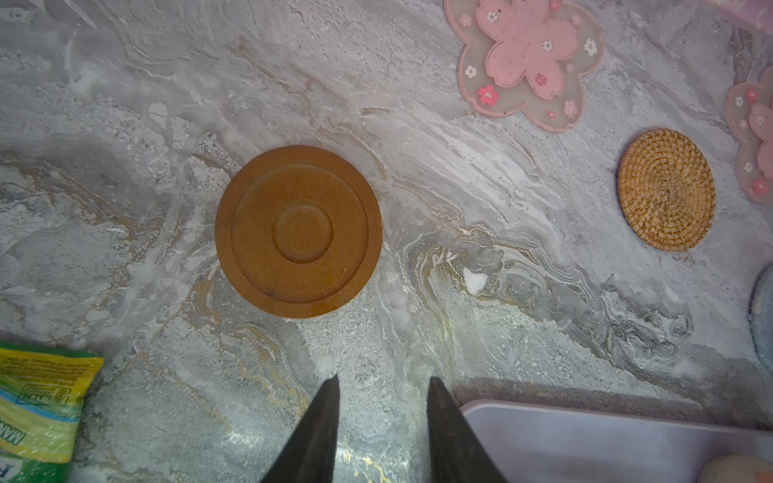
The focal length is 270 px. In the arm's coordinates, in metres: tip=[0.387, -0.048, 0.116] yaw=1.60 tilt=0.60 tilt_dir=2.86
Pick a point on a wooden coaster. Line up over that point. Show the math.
Wooden coaster: at (299, 213)
Going straight down, the gripper lands at: (355, 326)
Gap right in the image ~ -0.040 m
Gap up in the image ~ 0.074 m
Image right, in the arm's axes = (cos(yaw), sin(yaw)) = (cos(1.60), sin(1.60)) = (-0.029, 1.000)
Image up, in the arm's axes = (-sin(yaw), cos(yaw)) = (-1.000, -0.029)
Move = gap right * image right + gap up * image up = -0.040 * (-0.029, 1.000) + 0.074 * (-1.000, -0.029) = (-0.073, -0.042) m
Goal = tip + move = (0.387, -0.048) + (-0.073, -0.042) = (0.314, -0.090) m
Length of the move = sqrt((-0.073)**2 + (-0.042)**2) = 0.084 m
Already lined up (within 0.02 m)? 0.084 >= 0.02, so no
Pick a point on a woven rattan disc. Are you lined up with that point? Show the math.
Woven rattan disc: at (664, 176)
Going straight down, the gripper lands at: (355, 326)
Gap right in the image ~ 0.285 m
Gap up in the image ~ 0.115 m
Image right, in the arm's axes = (cos(yaw), sin(yaw)) = (cos(1.60), sin(1.60)) = (-0.029, 1.000)
Image up, in the arm's axes = (-sin(yaw), cos(yaw)) = (-1.000, -0.029)
Move = gap right * image right + gap up * image up = 0.285 * (-0.029, 1.000) + 0.115 * (-1.000, -0.029) = (-0.123, 0.282) m
Goal = tip + move = (0.387, -0.048) + (-0.123, 0.282) = (0.264, 0.234) m
Length of the move = sqrt((-0.123)**2 + 0.282**2) = 0.308 m
Lined up (within 0.02 m)? 0.308 >= 0.02, so no
